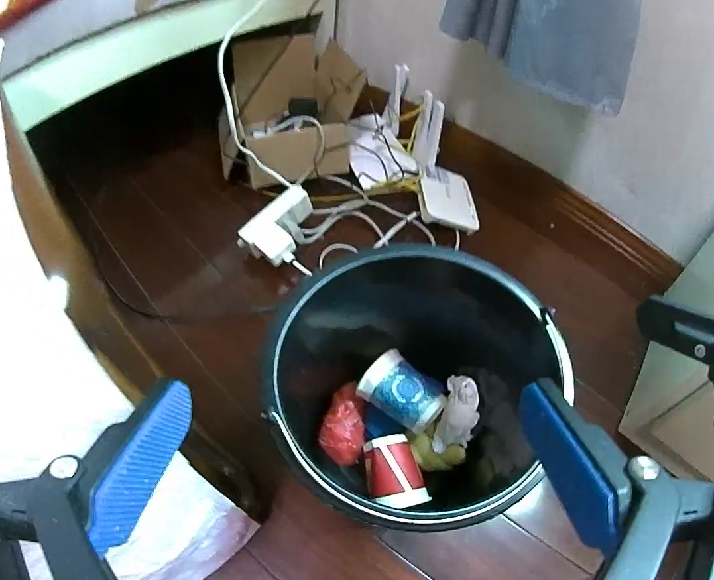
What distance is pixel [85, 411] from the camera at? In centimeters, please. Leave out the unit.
9.0
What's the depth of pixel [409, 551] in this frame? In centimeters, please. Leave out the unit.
41.1
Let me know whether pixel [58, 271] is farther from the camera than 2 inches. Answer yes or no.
Yes.
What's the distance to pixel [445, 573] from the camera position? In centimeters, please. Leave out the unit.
39.5
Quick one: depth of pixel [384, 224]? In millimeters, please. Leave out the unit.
711
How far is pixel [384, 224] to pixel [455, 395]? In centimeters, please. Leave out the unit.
36.3
